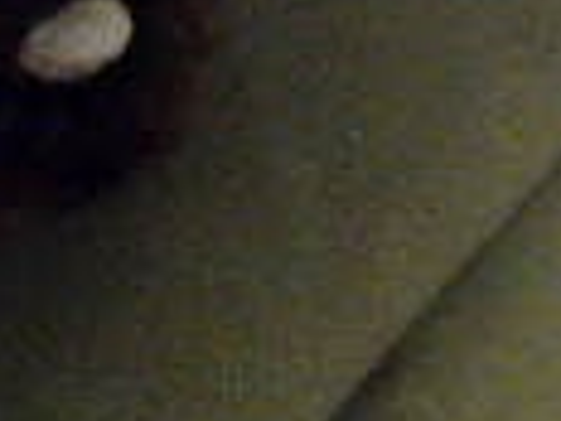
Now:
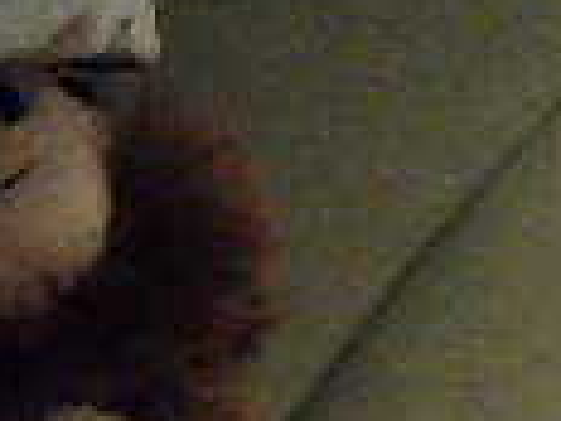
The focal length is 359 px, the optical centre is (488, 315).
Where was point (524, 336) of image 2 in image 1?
out of view
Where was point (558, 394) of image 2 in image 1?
out of view
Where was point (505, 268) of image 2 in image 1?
[445, 410]
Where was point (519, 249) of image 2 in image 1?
[465, 385]
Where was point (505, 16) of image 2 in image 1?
[463, 64]
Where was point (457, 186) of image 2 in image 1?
[379, 320]
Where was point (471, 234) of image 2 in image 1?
[399, 379]
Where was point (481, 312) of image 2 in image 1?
out of view
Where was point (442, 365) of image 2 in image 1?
out of view
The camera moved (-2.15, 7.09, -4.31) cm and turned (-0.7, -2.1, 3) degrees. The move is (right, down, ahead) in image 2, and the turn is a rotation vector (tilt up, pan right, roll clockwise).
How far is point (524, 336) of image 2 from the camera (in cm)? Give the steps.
Match in image 1: out of view, so can't triangulate
Estimated depth ≈ 22.7 cm
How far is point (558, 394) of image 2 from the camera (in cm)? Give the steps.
Match in image 1: out of view, so can't triangulate
Estimated depth ≈ 25.6 cm
